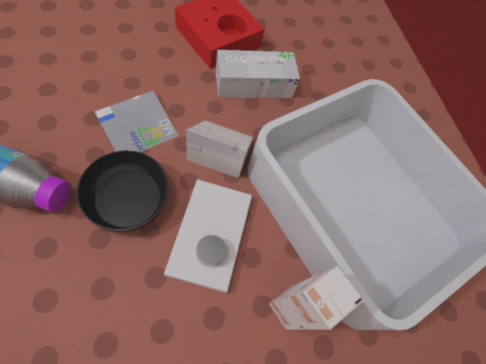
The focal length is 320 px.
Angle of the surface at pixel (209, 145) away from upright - 0 degrees
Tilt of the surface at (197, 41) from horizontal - 90 degrees
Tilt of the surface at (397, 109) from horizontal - 90 degrees
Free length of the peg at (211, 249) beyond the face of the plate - 1.2 centimetres
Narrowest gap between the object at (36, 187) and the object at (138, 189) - 0.7 centimetres
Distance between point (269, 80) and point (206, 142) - 12.4 centimetres
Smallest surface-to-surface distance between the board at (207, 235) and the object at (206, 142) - 2.0 centimetres
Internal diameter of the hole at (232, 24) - 3.8 centimetres
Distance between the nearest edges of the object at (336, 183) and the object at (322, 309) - 2.0 centimetres
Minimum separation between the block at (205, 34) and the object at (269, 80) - 0.7 centimetres
